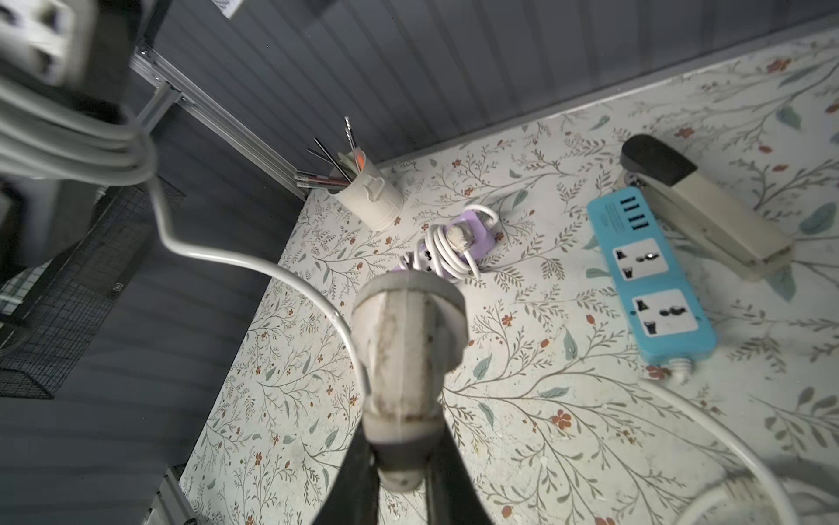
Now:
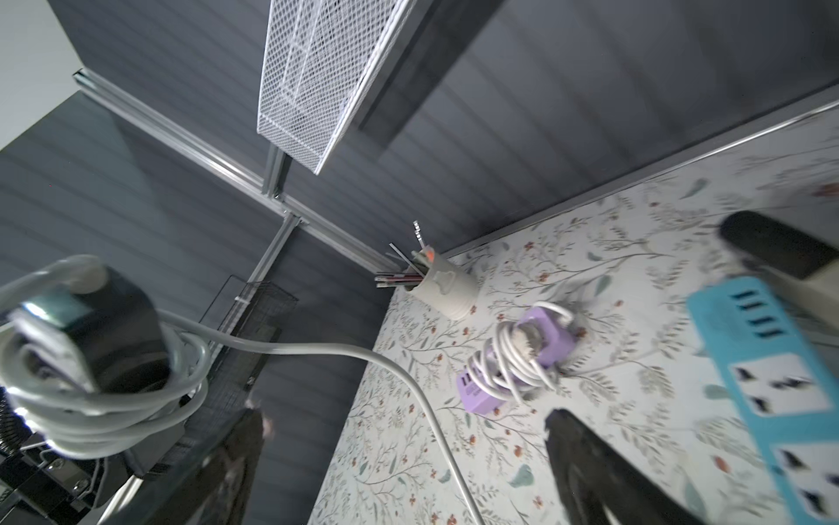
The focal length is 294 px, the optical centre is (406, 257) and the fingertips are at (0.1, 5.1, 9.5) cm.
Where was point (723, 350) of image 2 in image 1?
[609, 239]
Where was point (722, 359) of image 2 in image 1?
[607, 246]
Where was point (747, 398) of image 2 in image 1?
[620, 270]
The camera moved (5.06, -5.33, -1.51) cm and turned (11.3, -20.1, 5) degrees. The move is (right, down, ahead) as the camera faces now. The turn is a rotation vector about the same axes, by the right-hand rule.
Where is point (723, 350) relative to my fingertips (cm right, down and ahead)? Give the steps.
Match in image 1: (609, 239)
Lens distortion: small
Without the rotation = (609, 239) rotated by (-11.3, 20.1, -5) degrees = (821, 271)
Disparity in x = 821 - 723 = 98 px
Pixels from centre = 821 - 406 = 415 px
Depth = (focal length × move right - pixels from centre × move ahead) / disparity = (294 × 5.06 - 415 × (-1.51)) / 98 = (1487.64 - (-626.65)) / 98 = 2114.29 / 98 = 21.6 cm
Right of the camera ≈ 23.4 cm
Down from the camera ≈ 6.4 cm
Offset = (right, down, depth) - fingertips = (23.4, 6.4, 21.6) - (0.1, 5.1, 9.5) = (23.3, 1.3, 12.1) cm
Would closing now pinch that exact spot? no
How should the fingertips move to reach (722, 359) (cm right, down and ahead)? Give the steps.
Match in image 1: (607, 246)
Lens distortion: small
Without the rotation = (607, 246) rotated by (-11.3, 20.1, -5) degrees = (820, 282)
Disparity in x = 820 - 722 = 98 px
Pixels from centre = 820 - 406 = 414 px
Depth = (focal length × move right - pixels from centre × move ahead) / disparity = (294 × 5.06 - 414 × (-1.51)) / 98 = (1487.64 - (-625.14)) / 98 = 2112.78 / 98 = 21.6 cm
Right of the camera ≈ 23.3 cm
Down from the camera ≈ 7.0 cm
Offset = (right, down, depth) - fingertips = (23.3, 7.0, 21.6) - (0.1, 5.1, 9.5) = (23.2, 1.9, 12.1) cm
Would closing now pinch that exact spot? no
